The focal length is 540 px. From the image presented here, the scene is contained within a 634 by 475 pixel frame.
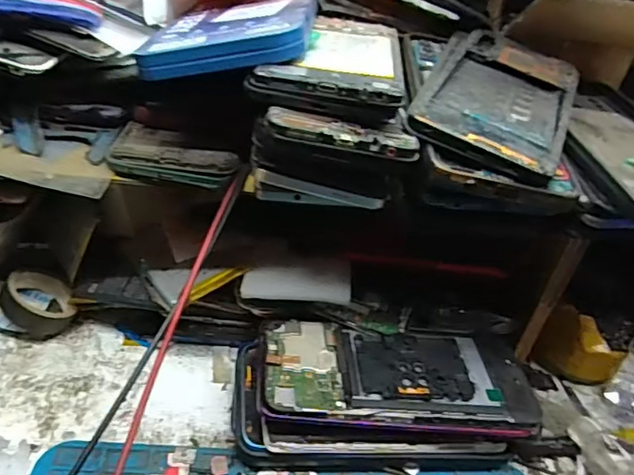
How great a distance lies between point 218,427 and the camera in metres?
0.334

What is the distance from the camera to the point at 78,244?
0.386 meters

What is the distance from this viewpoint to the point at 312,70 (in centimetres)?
26.1

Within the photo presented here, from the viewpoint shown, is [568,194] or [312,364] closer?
[568,194]

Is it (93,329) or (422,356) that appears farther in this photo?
(93,329)

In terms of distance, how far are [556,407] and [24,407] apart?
35.8 centimetres

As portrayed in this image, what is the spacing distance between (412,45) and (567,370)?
261 millimetres

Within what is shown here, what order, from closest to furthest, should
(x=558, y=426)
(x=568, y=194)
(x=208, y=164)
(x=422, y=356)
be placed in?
(x=568, y=194)
(x=208, y=164)
(x=422, y=356)
(x=558, y=426)

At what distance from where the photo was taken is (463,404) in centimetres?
31.5

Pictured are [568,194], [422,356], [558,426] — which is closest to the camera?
[568,194]

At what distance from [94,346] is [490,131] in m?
0.295

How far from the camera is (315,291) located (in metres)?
0.354

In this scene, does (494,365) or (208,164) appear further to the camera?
(494,365)

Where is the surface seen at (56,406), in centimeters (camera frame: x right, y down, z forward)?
(-16.7, 10.8, 32.9)

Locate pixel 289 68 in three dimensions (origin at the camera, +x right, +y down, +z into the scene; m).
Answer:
(-0.014, -0.082, 0.259)

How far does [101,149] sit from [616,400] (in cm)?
38.7

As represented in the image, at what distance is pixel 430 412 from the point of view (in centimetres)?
30.8

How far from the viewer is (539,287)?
36.8cm

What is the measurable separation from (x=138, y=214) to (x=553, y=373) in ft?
1.094

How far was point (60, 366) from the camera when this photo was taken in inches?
13.90

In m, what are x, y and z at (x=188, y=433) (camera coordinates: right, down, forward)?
(-0.081, 0.123, 0.328)

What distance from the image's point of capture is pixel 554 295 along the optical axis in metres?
0.373

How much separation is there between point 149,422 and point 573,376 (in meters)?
0.305
